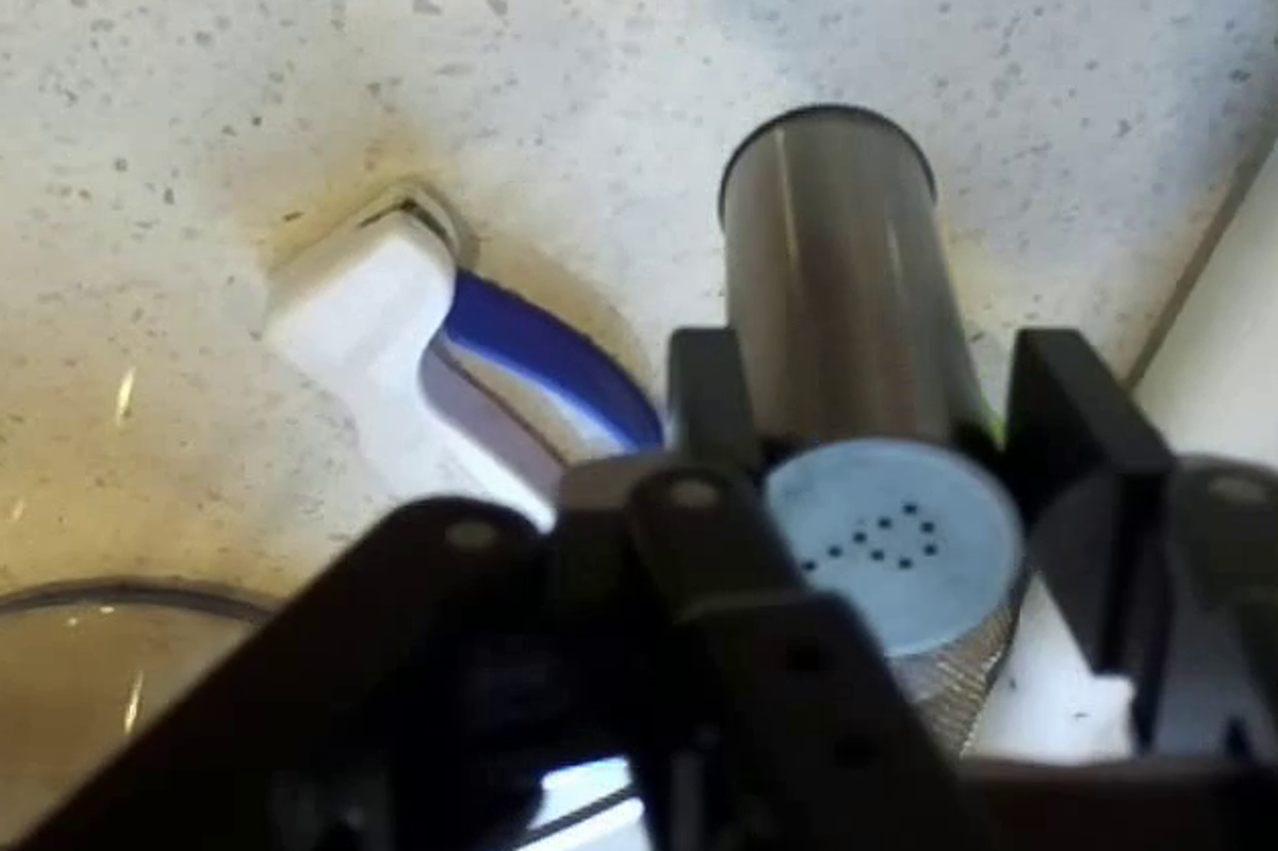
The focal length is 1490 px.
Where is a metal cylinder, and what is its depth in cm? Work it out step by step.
Location: (840, 281)
Opposite edges: (728, 316), (945, 264)
Apparent size = sqrt((945 - 728)**2 + (316 - 264)**2) = 223 px
True size ~ 2.8 cm
Depth = focal length * true size / apparent size = 1490 * 2.8 / 223 = 18.7 cm
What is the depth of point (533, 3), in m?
0.29
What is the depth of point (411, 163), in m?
0.31
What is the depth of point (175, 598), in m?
0.40
